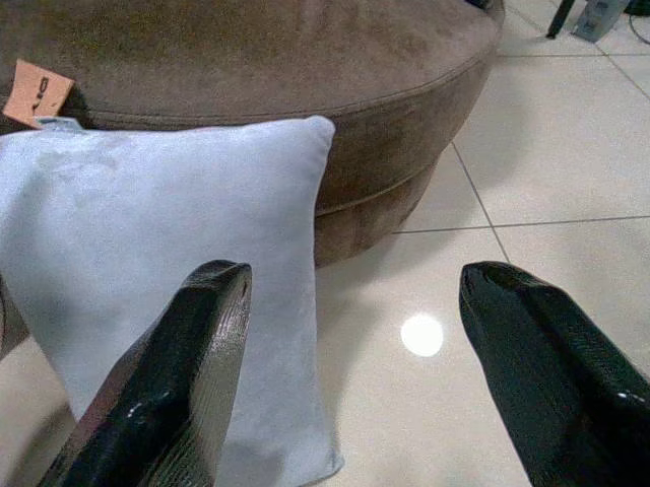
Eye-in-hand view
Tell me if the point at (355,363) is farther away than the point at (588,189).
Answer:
no
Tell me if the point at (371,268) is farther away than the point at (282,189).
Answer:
yes
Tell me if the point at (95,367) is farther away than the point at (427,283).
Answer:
no
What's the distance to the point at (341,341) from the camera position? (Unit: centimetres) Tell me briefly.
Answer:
It's about 57.1 centimeters away.
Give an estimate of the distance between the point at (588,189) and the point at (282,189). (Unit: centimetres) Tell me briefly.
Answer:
Around 74.6 centimeters, point to point.
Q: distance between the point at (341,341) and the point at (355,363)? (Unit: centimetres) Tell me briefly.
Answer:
About 3.6 centimeters, straight-line.
